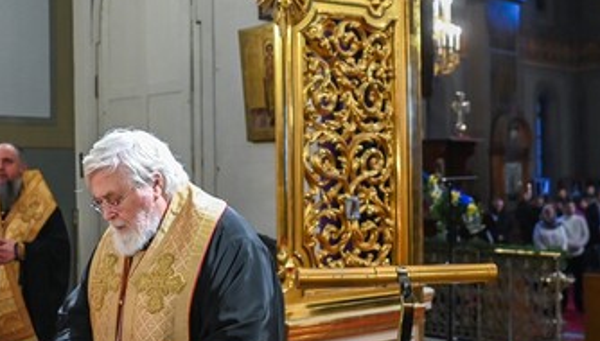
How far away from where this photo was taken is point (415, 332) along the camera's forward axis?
442cm

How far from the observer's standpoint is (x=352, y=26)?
14.8ft

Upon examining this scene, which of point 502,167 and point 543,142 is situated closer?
point 502,167

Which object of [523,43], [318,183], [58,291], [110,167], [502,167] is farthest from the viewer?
[523,43]

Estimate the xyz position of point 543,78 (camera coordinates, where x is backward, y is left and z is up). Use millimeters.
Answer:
(-23565, -5962, 2266)

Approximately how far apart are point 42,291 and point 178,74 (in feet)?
5.77

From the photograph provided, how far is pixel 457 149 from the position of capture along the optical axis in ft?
38.6

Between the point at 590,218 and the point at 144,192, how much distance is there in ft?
42.2

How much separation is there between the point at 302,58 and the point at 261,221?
1531mm

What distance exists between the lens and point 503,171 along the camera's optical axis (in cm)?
1865

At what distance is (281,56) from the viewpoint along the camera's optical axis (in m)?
4.19

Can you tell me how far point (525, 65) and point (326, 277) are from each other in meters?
20.2

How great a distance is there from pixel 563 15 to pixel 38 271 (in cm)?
2080

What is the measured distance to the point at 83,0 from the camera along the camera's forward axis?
7.49m

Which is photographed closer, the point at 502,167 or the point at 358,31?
the point at 358,31

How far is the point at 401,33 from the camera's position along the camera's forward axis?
4629 mm

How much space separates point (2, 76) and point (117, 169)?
5136 millimetres

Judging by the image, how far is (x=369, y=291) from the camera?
15.2ft

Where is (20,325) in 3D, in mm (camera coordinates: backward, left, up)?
(-5430, 1628, -905)

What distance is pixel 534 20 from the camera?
23.3 metres

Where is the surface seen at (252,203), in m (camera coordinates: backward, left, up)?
(-5.63, 0.29, -0.20)

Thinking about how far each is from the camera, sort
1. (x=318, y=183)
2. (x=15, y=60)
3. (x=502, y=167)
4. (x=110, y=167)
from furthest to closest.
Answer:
1. (x=502, y=167)
2. (x=15, y=60)
3. (x=318, y=183)
4. (x=110, y=167)

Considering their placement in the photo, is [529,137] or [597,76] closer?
[529,137]
